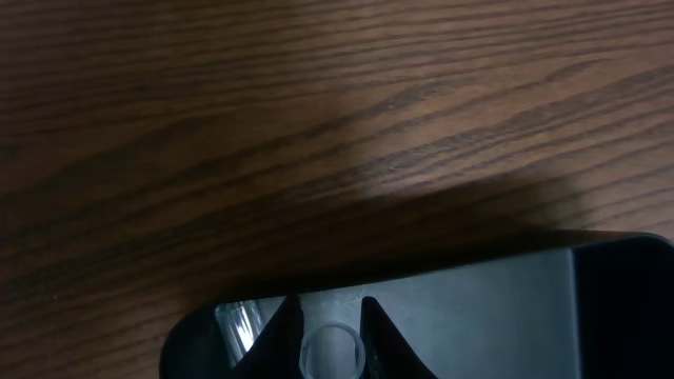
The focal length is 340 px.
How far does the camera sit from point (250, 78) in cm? about 14.8 centimeters
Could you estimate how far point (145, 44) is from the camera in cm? about 14.4 centimeters
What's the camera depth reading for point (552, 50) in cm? about 15.9 centimeters
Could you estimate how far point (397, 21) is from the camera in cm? about 15.3 centimeters
